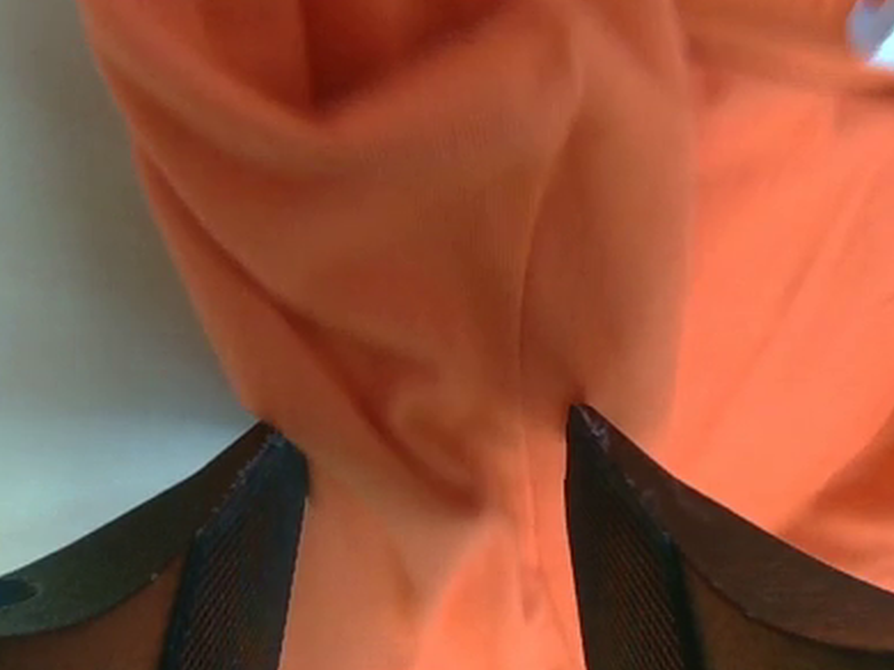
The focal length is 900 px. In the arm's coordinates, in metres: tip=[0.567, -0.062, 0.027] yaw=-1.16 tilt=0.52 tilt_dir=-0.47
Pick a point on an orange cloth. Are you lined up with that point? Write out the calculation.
Orange cloth: at (448, 322)
Going straight down, the gripper lands at: (433, 425)
Offset right in the image ≈ 0.004 m
Offset up in the image ≈ 0.018 m
Image right, in the arm's axes = (cos(yaw), sin(yaw)) = (cos(-1.16), sin(-1.16)) = (0.399, -0.917)
Image up, in the arm's axes = (-sin(yaw), cos(yaw)) = (0.917, 0.399)
Move = offset right × image right + offset up × image up = 0.004 × (0.399, -0.917) + 0.018 × (0.917, 0.399) = (0.018, 0.004) m
Target = tip + move = (0.567, -0.062) + (0.018, 0.004) = (0.585, -0.058) m
Length of the move = √(0.018² + 0.004²) = 0.018 m
Lined up (within 0.02 m)? 0.018 < 0.02, so yes
